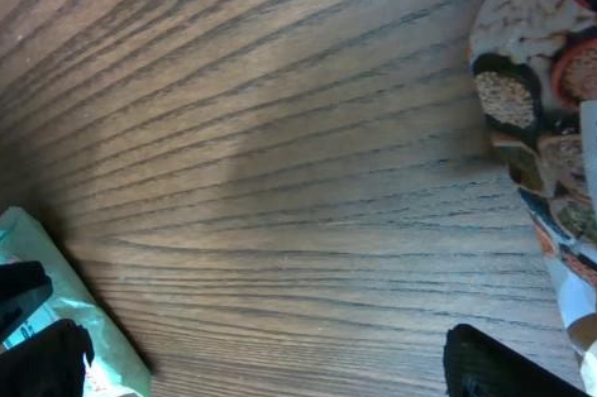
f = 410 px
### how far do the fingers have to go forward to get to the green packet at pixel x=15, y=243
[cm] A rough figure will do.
About 10 cm along the axis.

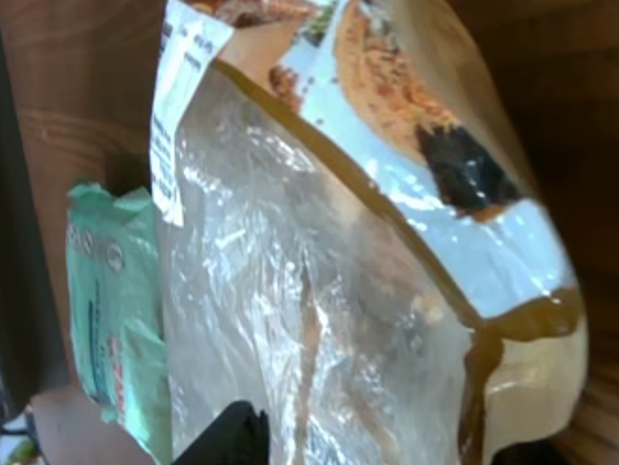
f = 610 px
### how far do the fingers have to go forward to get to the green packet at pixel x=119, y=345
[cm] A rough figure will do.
About 13 cm along the axis.

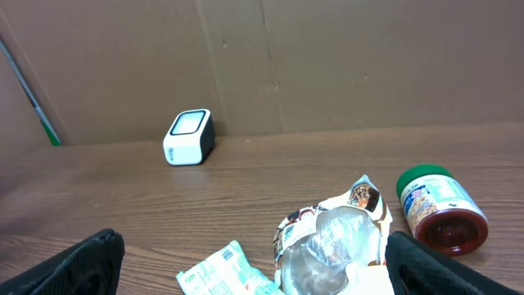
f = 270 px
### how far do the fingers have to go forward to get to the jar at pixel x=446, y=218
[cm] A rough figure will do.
About 13 cm along the axis.

